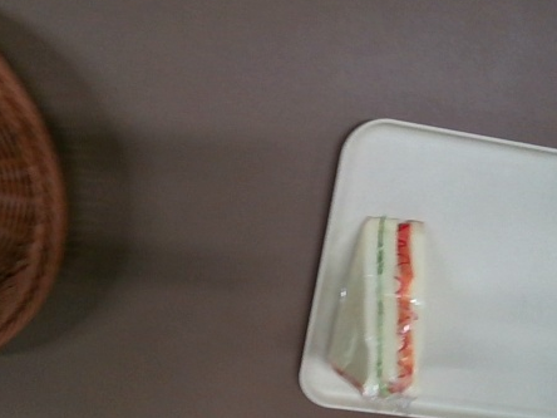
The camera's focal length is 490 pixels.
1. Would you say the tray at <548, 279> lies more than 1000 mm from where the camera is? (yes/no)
no
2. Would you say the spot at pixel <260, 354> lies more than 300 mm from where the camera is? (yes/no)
yes
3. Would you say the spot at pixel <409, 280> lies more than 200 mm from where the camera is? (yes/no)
yes
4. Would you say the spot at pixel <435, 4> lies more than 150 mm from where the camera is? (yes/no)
yes
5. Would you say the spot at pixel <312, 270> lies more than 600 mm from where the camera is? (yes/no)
no
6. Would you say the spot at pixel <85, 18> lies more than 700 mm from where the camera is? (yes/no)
no
